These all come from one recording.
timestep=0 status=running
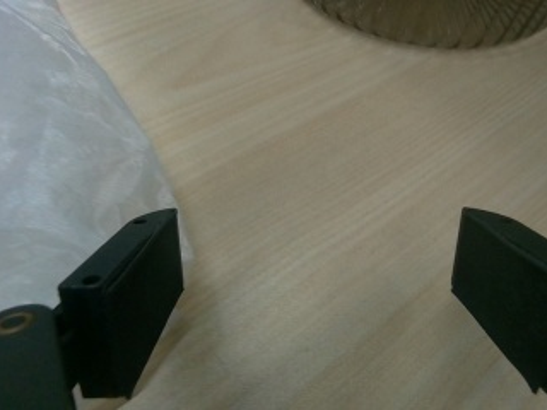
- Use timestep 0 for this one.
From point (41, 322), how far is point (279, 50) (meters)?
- Roughly 0.166 meters.
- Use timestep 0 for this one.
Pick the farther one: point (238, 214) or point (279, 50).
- Point (279, 50).
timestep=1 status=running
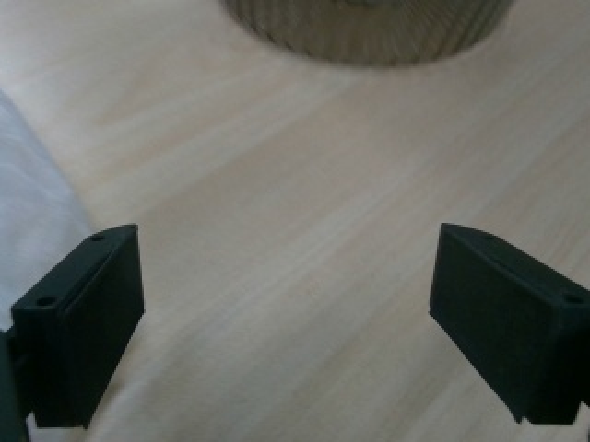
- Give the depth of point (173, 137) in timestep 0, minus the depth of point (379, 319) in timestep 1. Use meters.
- 0.022 meters.
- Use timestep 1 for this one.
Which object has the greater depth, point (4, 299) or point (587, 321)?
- Point (4, 299).
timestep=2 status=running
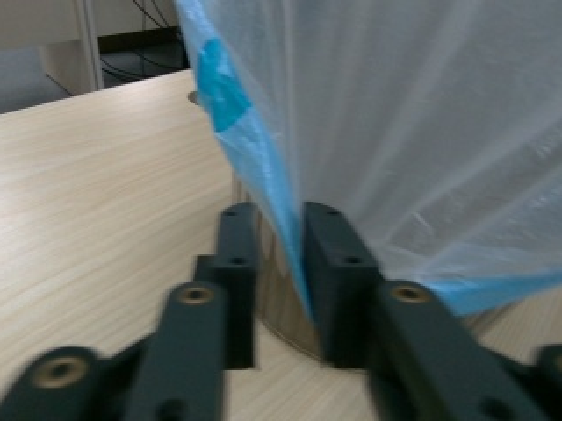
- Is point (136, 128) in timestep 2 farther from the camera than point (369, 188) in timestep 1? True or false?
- True.
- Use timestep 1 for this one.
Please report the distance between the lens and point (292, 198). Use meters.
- Roughly 0.158 meters.
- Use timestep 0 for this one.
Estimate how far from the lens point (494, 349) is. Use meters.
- Roughly 0.110 meters.
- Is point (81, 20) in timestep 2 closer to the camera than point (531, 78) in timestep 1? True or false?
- False.
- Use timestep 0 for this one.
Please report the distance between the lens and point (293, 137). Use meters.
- Roughly 0.158 meters.
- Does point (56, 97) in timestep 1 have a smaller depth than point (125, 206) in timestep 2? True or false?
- True.
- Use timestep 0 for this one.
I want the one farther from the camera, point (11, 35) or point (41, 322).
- Point (11, 35).
